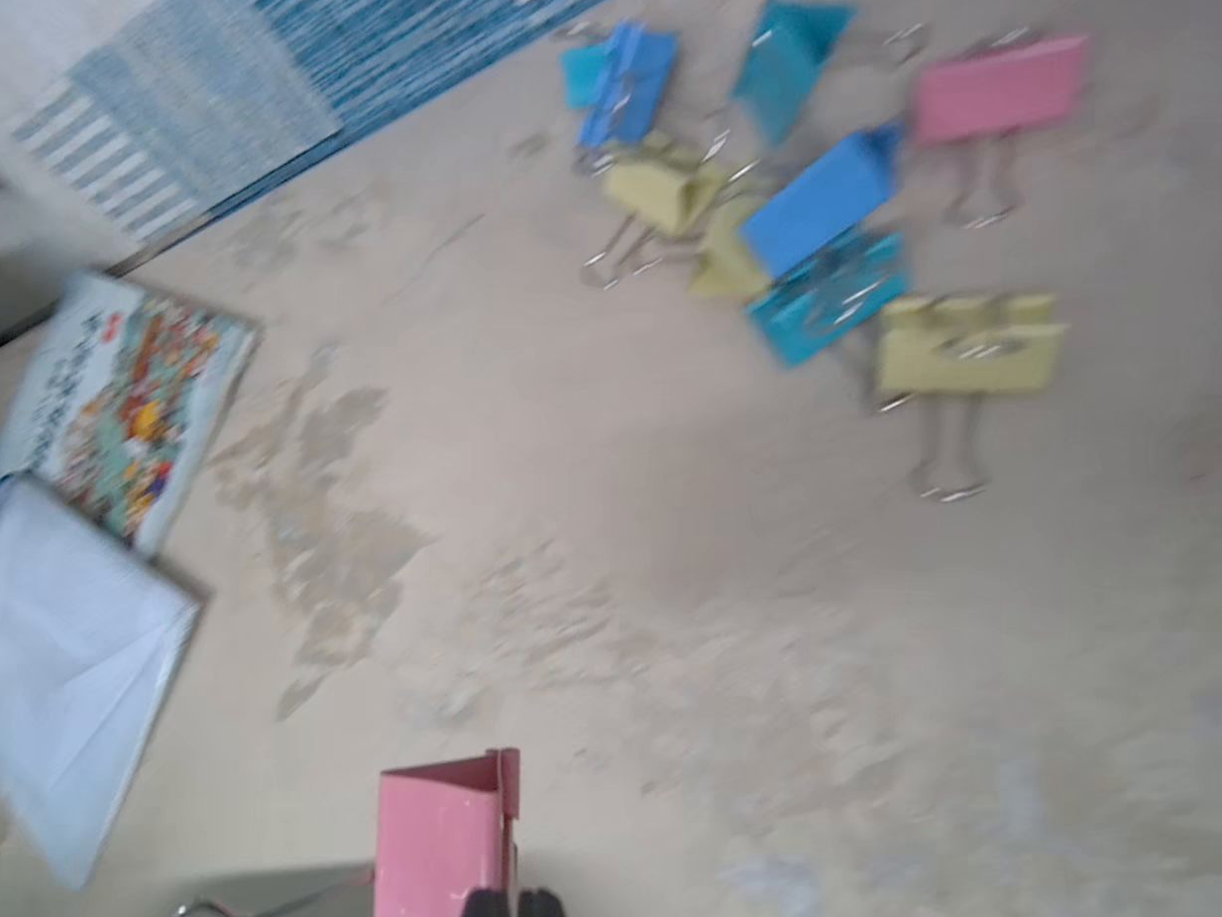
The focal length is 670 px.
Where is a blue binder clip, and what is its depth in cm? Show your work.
Pixel: (837, 290)
Endpoints: (812, 257), (858, 324)
Apparent size = sqrt((858 - 812)^2 + (324 - 257)^2) = 81 px
Physical size ≈ 3.1 cm
Distance from the camera = focal length * physical size / apparent size = 670 * 3.1 / 81 = 25.6 cm
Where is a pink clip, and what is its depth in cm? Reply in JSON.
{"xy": [996, 92], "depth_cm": 25.5}
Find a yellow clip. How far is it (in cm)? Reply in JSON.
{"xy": [956, 344], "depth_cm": 24.6}
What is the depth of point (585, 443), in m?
0.317
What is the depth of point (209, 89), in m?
0.442
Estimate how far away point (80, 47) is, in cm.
41.4
